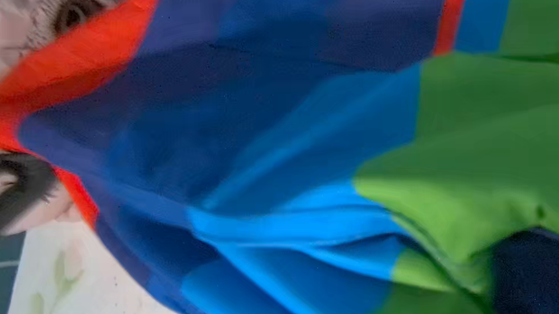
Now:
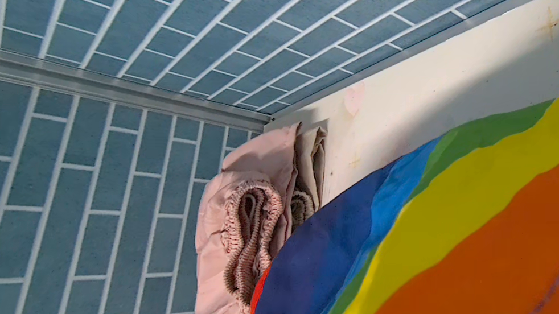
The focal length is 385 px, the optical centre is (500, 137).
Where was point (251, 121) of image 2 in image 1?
out of view
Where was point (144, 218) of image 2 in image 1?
out of view
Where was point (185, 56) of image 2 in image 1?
out of view
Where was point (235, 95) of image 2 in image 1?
out of view
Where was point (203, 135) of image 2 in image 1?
out of view
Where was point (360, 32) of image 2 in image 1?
out of view
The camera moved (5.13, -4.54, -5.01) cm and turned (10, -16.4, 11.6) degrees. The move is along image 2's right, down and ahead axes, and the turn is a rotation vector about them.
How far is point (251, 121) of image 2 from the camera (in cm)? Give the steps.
In image 1: out of view, so can't triangulate
Estimated depth ≈ 77.2 cm
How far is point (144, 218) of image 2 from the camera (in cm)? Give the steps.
In image 1: out of view, so can't triangulate
Estimated depth ≈ 63.9 cm
